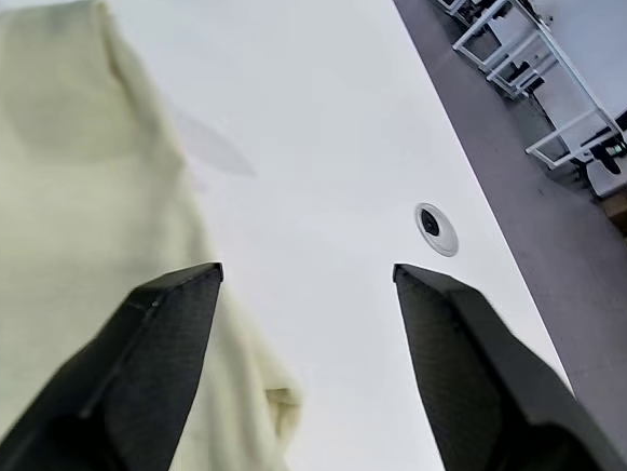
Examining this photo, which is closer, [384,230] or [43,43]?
[43,43]

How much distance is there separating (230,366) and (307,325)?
0.055 meters

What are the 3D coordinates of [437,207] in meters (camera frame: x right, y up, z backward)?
(0.131, 0.029, -0.348)

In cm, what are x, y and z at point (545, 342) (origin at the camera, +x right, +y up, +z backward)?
(23.9, -11.1, -33.4)

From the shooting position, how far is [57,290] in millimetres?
138

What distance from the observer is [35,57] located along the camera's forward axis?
0.181 meters

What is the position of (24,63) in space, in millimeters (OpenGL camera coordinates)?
(-155, 92, -177)

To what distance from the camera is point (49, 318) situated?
0.434 feet

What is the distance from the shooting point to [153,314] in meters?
0.065

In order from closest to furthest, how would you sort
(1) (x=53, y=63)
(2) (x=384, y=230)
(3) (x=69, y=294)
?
1. (3) (x=69, y=294)
2. (1) (x=53, y=63)
3. (2) (x=384, y=230)

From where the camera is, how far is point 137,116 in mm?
199

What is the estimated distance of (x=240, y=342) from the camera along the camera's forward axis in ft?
0.558

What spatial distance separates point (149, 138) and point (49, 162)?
0.052 m

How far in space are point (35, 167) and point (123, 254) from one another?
5.8 centimetres

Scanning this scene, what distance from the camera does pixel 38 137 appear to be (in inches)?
6.48

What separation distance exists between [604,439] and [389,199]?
0.905 feet

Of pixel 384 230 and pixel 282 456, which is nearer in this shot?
pixel 282 456

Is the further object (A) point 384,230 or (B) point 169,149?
(A) point 384,230

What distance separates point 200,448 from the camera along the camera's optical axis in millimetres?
140

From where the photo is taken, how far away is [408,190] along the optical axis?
1.106 ft

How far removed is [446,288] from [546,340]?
352 mm

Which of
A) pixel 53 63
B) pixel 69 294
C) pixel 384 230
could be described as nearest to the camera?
pixel 69 294
